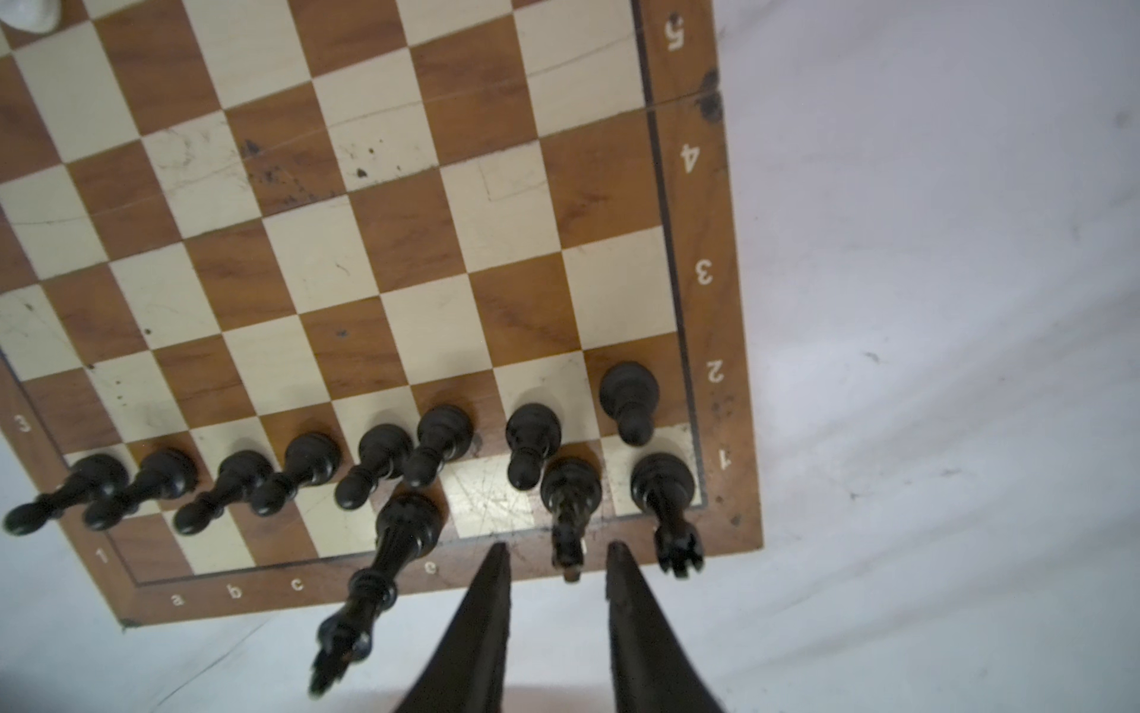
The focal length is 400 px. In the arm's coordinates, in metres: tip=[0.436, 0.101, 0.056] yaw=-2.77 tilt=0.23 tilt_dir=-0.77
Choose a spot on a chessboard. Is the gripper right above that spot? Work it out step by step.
Chessboard: pixel (354, 216)
Spot straight below the gripper: (551, 565)
Error right in the picture ≈ -0.053 m
Error up in the picture ≈ 0.075 m
Picture right, in the arm's axes = (cos(yaw), sin(yaw)) = (cos(-2.77), sin(-2.77)) = (-0.932, -0.363)
Picture up, in the arm's axes = (-sin(yaw), cos(yaw)) = (0.363, -0.932)
Move = error right × picture right + error up × picture up = -0.053 × (-0.932, -0.363) + 0.075 × (0.363, -0.932) = (0.077, -0.051) m
New position = tip + move = (0.436, 0.101) + (0.077, -0.051) = (0.513, 0.050) m
Distance to move = √(0.077² + (-0.051)²) = 0.092 m
Lined up (within 0.02 m)? 0.092 ≥ 0.02, so no
